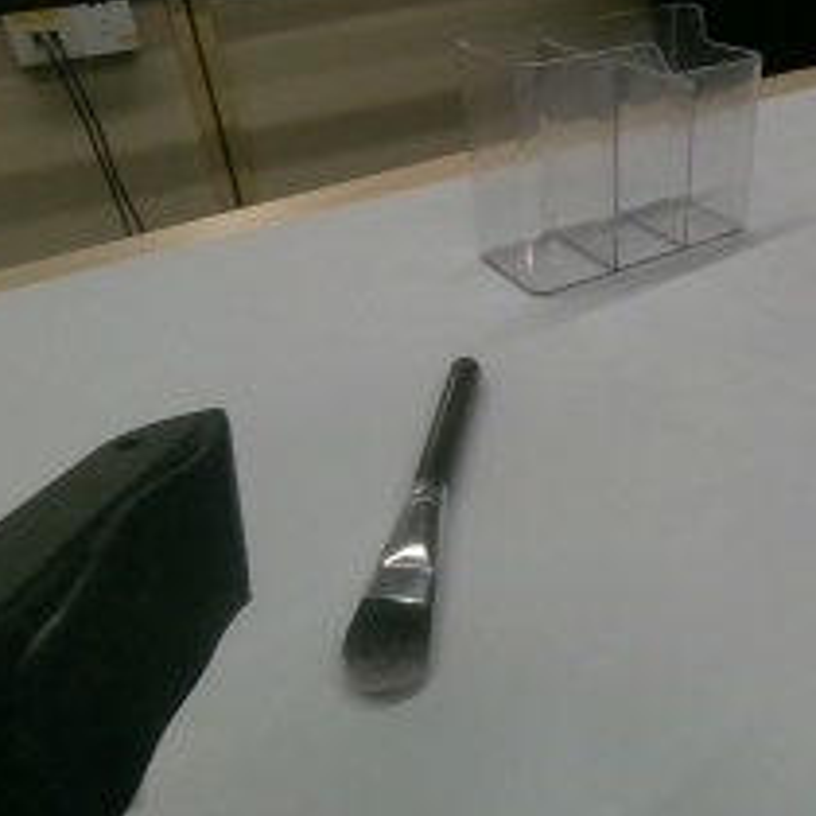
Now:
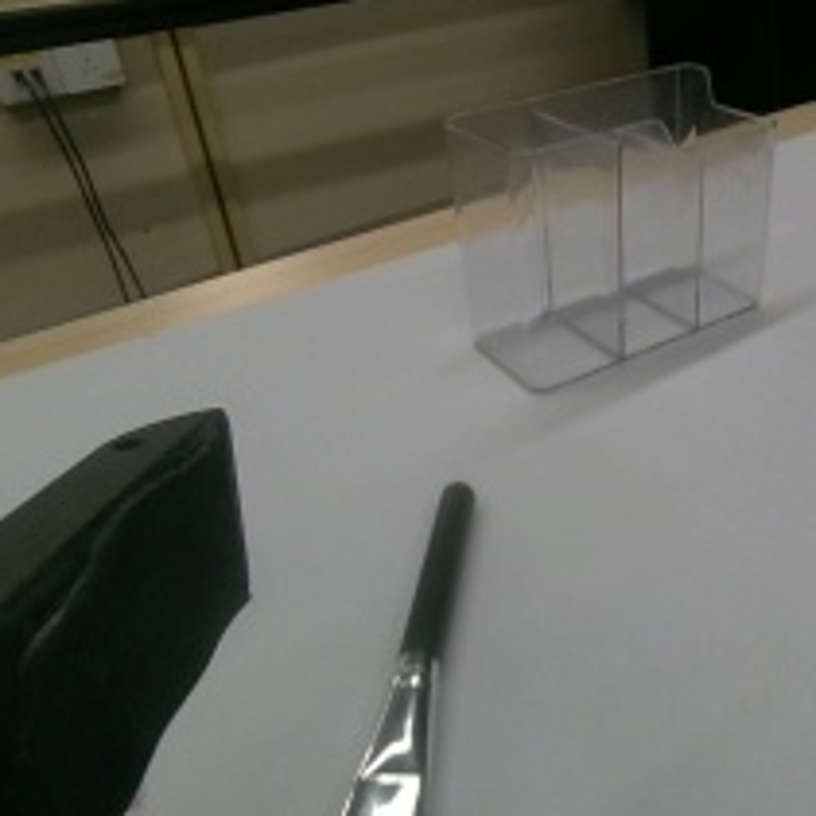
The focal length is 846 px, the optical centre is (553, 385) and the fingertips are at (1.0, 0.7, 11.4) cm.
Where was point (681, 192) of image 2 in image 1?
[673, 123]
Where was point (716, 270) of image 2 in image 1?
[705, 200]
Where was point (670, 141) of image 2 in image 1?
[665, 68]
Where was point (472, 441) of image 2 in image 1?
[476, 337]
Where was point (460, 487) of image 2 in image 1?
[466, 362]
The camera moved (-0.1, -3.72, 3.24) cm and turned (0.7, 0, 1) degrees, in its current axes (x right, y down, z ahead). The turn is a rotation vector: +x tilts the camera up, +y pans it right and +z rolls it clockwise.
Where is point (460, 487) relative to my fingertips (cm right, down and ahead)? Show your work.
Match in image 1: (466, 362)
Lens distortion: small
Corrected for the turn = (466, 362) rotated by (-0.7, 0, -1) degrees = (466, 374)
Parallax in y = 374 - 487 = -113 px
Pixels from centre = 374 - 385 = -11 px
Depth = (focal length * move down - pixels from centre * move ahead) / parallax = (846 * (-3.72) - (-11) * 3.24) / (-113) = (-3147.12 - (-35.64)) / (-113) = -3111.48 / (-113) = 27.5 cm
Right of the camera = (x - centre x) * depth / focal length = (460 - 553) * 27.5 / 846 = -3.0 cm
Down from the camera = (y - centre y) * depth / focal length = (487 - 385) * 27.5 / 846 = 3.3 cm
Offset = (right, down, depth) - fingertips = (-3.0, 3.3, 27.5) - (1.0, 0.7, 11.4) = (-4.0, 2.6, 16.1) cm
Between the fingers? no
